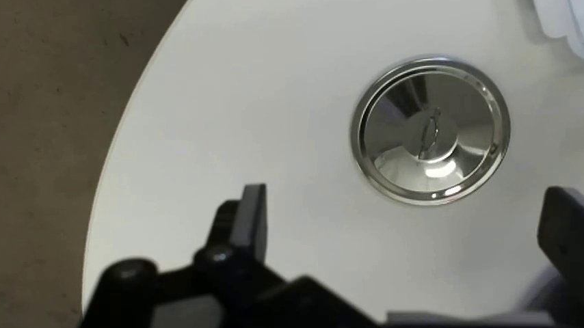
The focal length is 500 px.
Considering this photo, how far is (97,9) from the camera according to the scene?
1134 mm

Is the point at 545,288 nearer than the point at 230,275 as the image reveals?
No

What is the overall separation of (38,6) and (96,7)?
136 millimetres

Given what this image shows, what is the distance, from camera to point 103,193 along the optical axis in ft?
1.19

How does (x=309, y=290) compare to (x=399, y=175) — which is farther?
(x=399, y=175)

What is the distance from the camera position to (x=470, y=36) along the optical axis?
0.977 ft

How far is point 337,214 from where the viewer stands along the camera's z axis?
34.8cm

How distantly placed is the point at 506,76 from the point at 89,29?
1.06 metres

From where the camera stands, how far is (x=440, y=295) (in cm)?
36.4

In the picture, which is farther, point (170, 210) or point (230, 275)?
point (170, 210)

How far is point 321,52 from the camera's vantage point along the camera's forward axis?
31.0cm

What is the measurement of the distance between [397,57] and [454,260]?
151 mm

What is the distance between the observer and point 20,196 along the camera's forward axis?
1.32 m

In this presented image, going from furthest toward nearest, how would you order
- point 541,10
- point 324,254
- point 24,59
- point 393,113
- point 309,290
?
point 24,59 → point 324,254 → point 393,113 → point 541,10 → point 309,290

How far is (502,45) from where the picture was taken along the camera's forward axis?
11.72 inches

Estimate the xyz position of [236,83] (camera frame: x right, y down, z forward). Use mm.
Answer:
(-36, -52, 322)

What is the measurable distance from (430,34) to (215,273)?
23.7 cm

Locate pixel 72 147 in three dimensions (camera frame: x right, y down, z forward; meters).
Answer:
(-0.541, -0.040, 1.255)

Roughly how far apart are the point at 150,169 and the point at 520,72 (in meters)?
0.25

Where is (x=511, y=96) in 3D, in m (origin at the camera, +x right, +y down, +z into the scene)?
(0.137, -0.042, 0.308)

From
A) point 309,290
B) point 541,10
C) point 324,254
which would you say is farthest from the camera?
point 324,254

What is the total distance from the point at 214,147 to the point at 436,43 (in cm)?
15.8

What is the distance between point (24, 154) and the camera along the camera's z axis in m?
1.27
